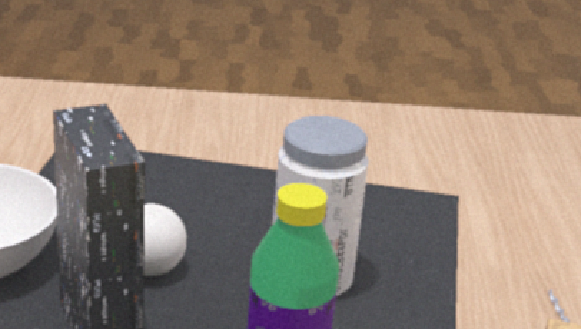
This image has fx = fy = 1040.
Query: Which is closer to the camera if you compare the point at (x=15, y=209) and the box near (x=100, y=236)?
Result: box near (x=100, y=236)
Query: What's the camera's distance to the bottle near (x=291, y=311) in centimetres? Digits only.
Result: 63.9
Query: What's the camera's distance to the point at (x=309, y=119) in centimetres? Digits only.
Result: 79.0
